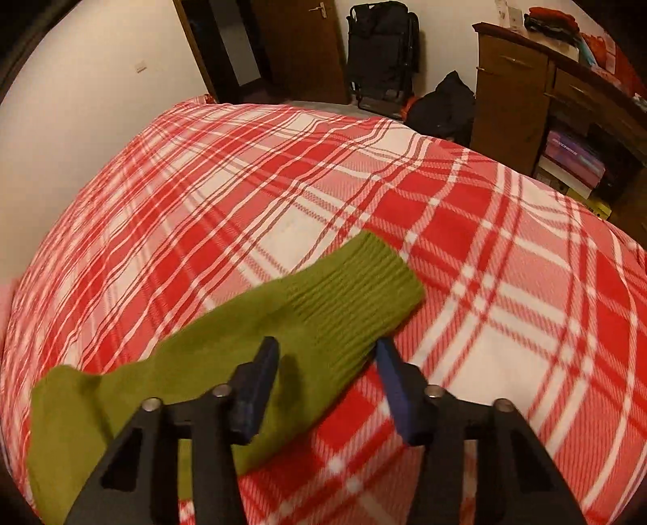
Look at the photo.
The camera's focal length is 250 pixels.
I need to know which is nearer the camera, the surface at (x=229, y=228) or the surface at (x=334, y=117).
The surface at (x=229, y=228)
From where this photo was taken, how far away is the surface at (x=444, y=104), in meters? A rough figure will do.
1.03 m
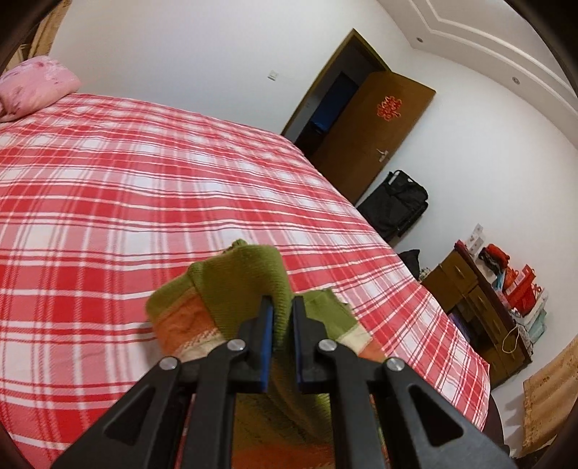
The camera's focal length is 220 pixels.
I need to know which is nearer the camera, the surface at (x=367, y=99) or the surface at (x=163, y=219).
The surface at (x=163, y=219)
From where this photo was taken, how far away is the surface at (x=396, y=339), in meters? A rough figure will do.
0.40 m
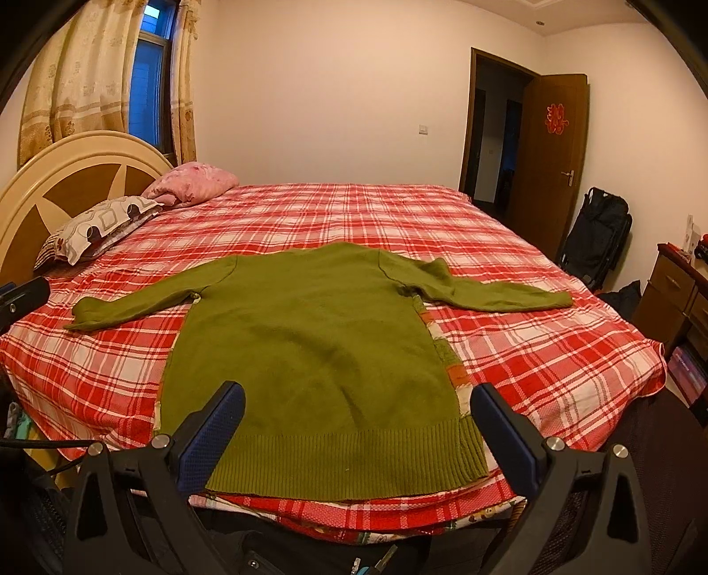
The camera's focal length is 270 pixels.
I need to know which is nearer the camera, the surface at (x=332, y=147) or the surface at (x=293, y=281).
The surface at (x=293, y=281)
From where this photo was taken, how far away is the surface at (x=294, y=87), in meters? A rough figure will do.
1.68 m
